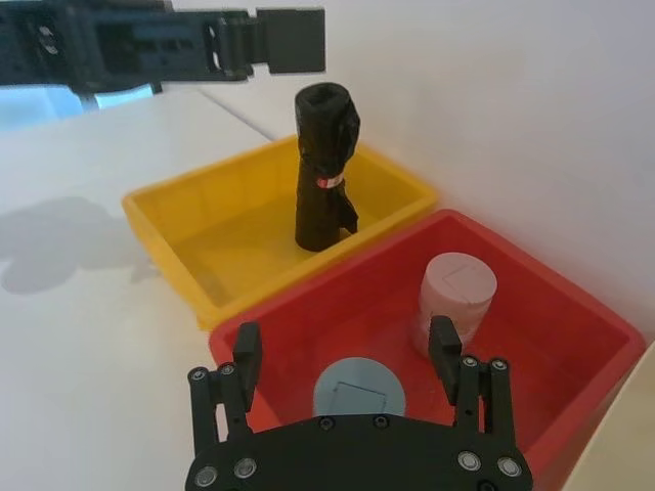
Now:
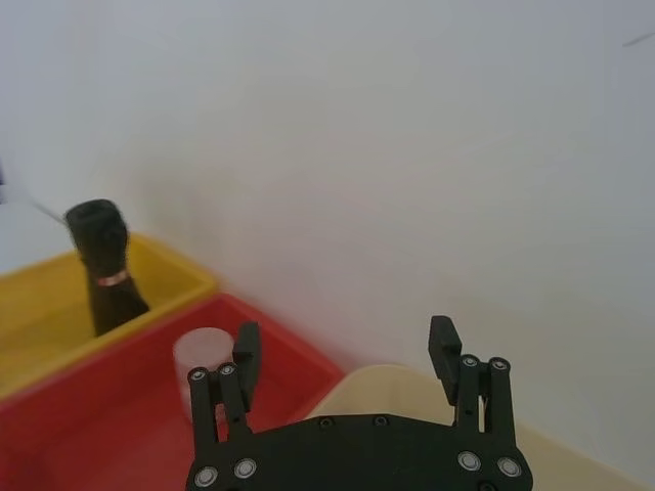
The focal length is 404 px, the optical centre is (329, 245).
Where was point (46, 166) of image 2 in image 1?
hidden
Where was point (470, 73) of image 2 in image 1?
out of view
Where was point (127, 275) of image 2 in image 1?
[343, 178]
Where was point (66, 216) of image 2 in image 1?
[293, 101]
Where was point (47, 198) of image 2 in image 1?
[217, 87]
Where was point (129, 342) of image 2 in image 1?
[362, 258]
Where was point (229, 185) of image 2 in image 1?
[491, 70]
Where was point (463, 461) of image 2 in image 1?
on the gripper
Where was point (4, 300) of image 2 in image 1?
[210, 194]
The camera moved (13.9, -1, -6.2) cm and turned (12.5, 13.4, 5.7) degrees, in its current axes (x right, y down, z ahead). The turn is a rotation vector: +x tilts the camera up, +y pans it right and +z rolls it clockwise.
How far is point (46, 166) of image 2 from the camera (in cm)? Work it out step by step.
Match in image 1: hidden, so can't triangulate
Depth ≈ 65.0 cm
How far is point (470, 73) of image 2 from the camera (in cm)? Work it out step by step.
Match in image 1: out of view, so can't triangulate
Depth ≈ 24.2 cm
